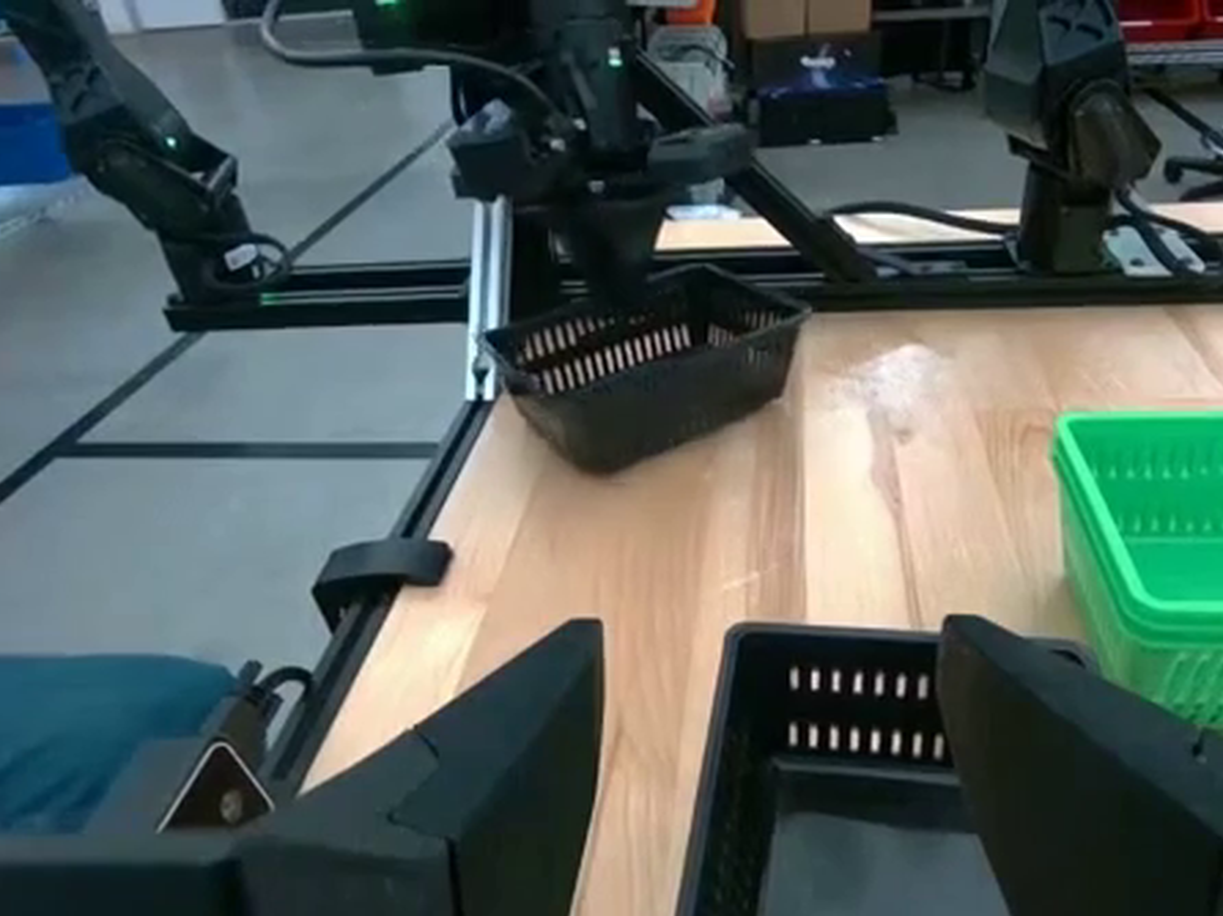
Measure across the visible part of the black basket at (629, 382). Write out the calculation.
Physical size ≈ 15.5 cm
Opposite edges: (522, 411), (807, 313)
Size in the image = √((807 − 522)² + (411 − 313)²) = 301 px
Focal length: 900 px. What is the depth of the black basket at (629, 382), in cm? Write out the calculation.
Depth = focal length × physical size / size in the image = 900 × 15.5 / 301 = 46.3 cm
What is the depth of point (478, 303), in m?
0.54
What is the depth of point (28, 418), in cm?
234.6
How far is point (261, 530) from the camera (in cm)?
183.8
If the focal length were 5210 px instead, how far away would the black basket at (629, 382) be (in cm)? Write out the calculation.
Depth = focal length × physical size / size in the image = 5210 × 15.5 / 301 = 268.3 cm
